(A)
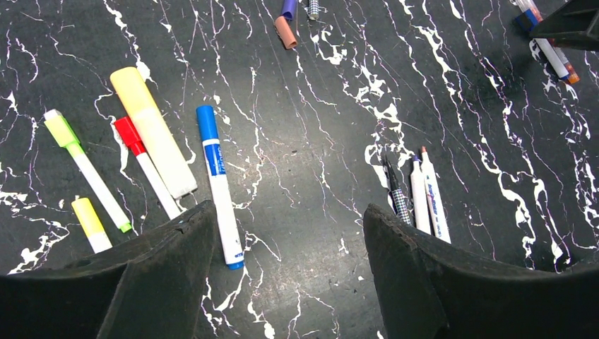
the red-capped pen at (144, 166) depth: 25.3 cm
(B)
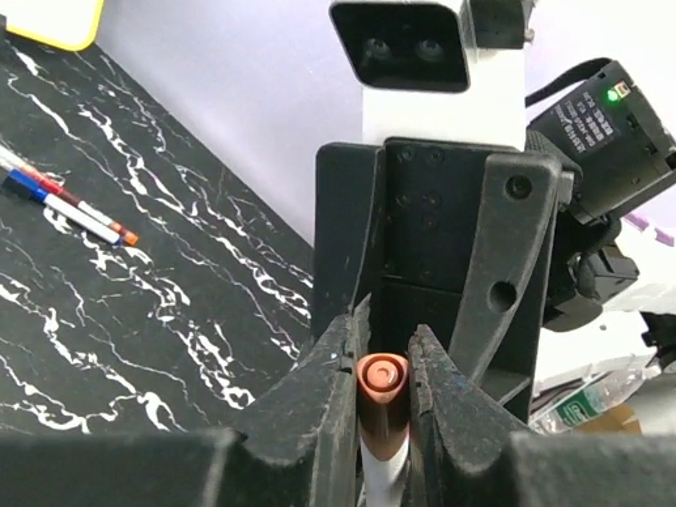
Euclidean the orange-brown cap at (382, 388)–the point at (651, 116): 17.5 cm
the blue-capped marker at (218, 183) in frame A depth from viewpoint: 26.1 cm
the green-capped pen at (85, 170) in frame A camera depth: 24.3 cm
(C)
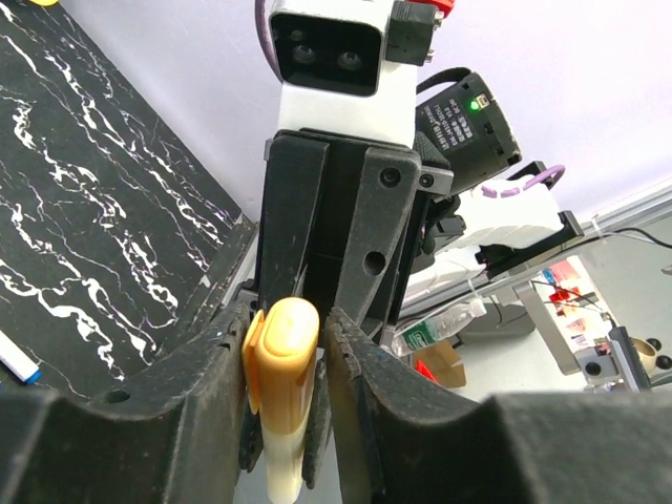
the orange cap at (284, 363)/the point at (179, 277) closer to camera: the orange cap at (284, 363)
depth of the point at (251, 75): 68.3 cm
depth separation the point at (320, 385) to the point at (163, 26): 49.9 cm
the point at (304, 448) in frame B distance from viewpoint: 6.5 cm
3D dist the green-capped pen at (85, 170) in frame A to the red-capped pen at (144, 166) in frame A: 4.5 cm
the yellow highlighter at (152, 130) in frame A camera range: 25.3 cm
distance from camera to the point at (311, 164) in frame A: 29.9 cm
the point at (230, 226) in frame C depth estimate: 72.2 cm
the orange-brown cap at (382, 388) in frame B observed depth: 12.2 cm
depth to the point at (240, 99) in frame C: 70.3 cm
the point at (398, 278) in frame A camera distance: 9.9 cm
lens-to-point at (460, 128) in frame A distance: 34.9 cm
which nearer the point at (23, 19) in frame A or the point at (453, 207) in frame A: the point at (23, 19) in frame A
